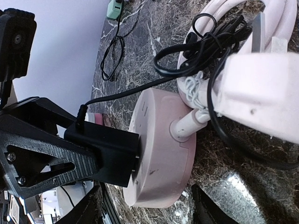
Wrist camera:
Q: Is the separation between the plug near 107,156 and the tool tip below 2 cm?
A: no
